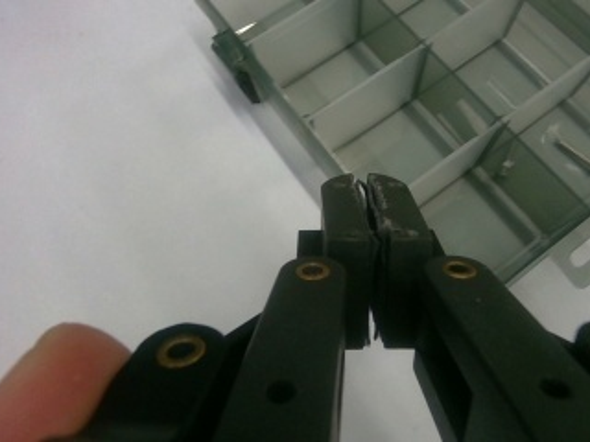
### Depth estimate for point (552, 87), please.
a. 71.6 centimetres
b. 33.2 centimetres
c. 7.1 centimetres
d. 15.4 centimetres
d. 15.4 centimetres

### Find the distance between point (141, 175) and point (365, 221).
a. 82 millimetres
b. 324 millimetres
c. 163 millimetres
c. 163 millimetres

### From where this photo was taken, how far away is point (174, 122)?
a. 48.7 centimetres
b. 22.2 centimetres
b. 22.2 centimetres

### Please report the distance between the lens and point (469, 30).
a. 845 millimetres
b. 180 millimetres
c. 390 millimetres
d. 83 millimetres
b. 180 millimetres

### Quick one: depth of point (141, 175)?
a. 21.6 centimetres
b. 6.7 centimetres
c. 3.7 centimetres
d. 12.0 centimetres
a. 21.6 centimetres

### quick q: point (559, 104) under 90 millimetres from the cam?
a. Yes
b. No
b. No

